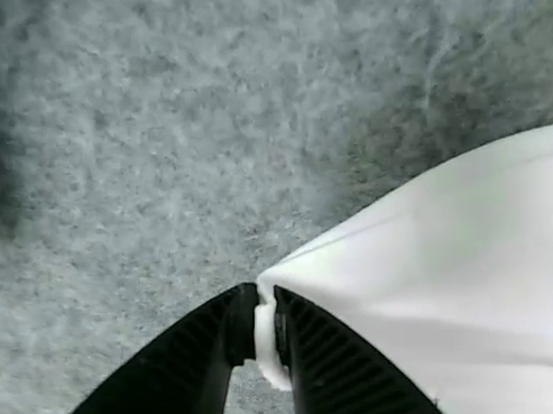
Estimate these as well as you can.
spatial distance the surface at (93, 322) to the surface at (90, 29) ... 102 mm.
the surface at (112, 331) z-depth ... 182 mm.
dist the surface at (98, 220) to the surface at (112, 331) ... 48 mm.
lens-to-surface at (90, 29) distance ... 124 mm.
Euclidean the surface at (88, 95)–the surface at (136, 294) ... 69 mm.
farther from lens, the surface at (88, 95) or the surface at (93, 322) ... The surface at (93, 322).
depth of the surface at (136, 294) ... 171 mm.
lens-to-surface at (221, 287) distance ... 167 mm.
